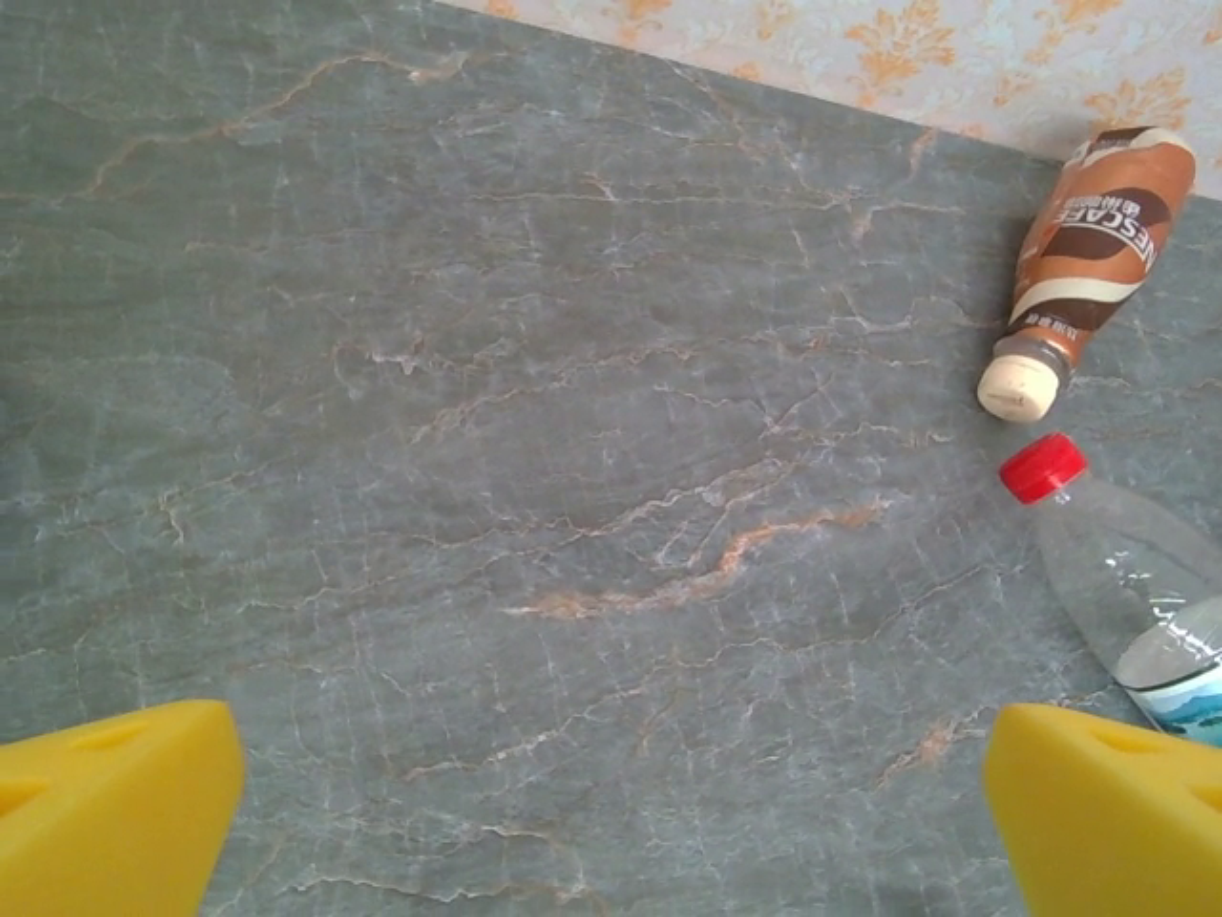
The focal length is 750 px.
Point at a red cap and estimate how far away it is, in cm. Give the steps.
Position in the image: (1051, 463)
Edges: (1028, 445), (1057, 488)
Span in pixels = √((1057 − 1028)² + (488 − 445)²) = 52 px
True span ≈ 2.1 cm
Distance from the camera = focal length × true span / span in pixels = 750 × 2.1 / 52 = 30.3 cm
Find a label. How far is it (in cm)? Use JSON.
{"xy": [1186, 707], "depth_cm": 29.2}
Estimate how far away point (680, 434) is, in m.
0.338
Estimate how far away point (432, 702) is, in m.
0.281
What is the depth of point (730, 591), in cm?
31.7
